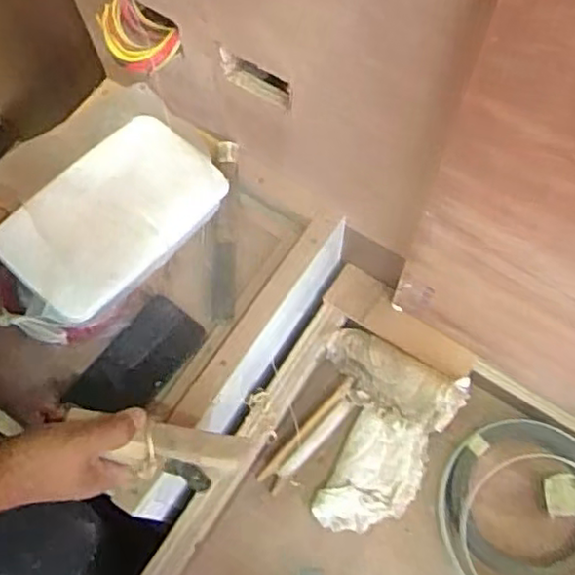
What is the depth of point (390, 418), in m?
0.750
